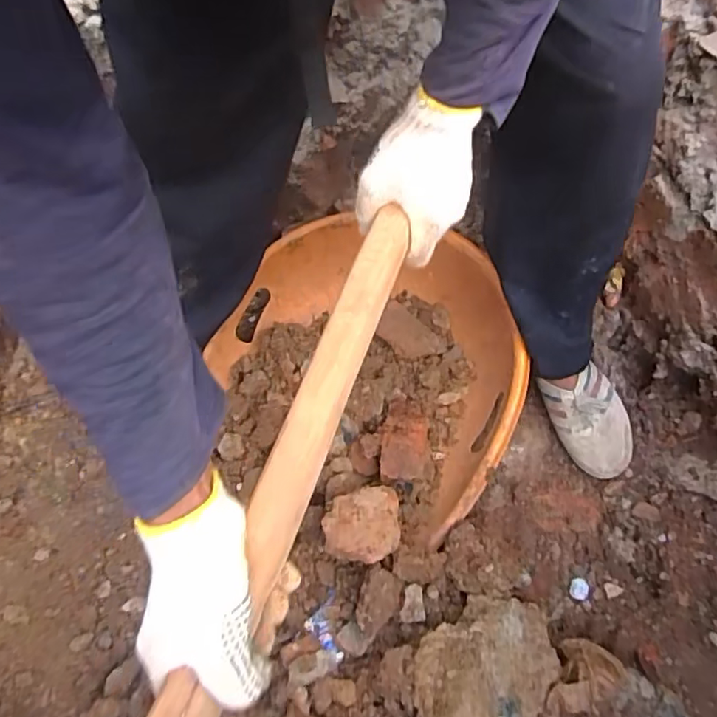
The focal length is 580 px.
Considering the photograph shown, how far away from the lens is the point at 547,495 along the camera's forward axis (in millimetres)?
810

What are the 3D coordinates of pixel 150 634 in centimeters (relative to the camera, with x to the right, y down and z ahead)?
(-13.2, 17.5, 38.4)

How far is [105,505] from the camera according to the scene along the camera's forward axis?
82.7 centimetres

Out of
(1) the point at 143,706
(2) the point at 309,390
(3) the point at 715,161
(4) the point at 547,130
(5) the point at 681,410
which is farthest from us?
(5) the point at 681,410

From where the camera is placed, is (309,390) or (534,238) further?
(534,238)

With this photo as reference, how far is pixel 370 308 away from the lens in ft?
1.44

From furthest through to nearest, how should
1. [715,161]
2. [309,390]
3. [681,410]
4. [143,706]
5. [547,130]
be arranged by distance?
[681,410], [143,706], [715,161], [547,130], [309,390]

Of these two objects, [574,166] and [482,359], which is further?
[482,359]

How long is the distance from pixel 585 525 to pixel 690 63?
0.57 metres

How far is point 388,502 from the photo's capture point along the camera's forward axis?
2.237 ft

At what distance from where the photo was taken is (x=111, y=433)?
324 millimetres

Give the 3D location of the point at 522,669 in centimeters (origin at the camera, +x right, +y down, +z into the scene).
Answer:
(17.0, 31.9, 61.5)

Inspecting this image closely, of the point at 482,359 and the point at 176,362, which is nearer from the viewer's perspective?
the point at 176,362

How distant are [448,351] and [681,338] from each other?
12.00 inches

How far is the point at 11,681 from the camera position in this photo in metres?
0.71

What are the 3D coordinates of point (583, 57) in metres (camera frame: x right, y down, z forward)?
(0.184, -0.246, 0.454)

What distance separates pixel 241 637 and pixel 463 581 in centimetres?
37.7

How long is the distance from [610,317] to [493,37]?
0.55 metres

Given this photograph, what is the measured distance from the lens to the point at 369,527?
0.67 meters

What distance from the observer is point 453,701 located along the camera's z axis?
21.85 inches

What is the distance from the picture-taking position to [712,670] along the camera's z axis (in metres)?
0.67

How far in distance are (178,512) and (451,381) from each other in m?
0.54

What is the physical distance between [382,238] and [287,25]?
8.12 inches
